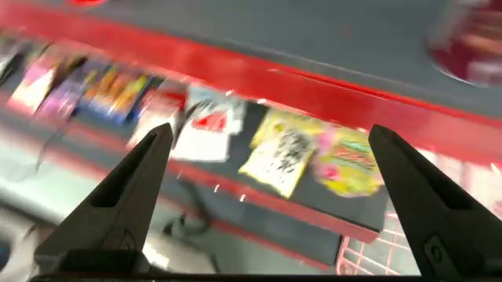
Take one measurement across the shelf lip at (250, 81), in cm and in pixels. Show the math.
Real size ≈ 4.0 cm
Opposite edges: (246, 98), (257, 58)
Apparent size = √((257 - 246)² + (98 - 58)²) = 41 px
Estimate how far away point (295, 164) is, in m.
0.605
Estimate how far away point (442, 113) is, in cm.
20.3
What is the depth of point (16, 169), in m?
1.234
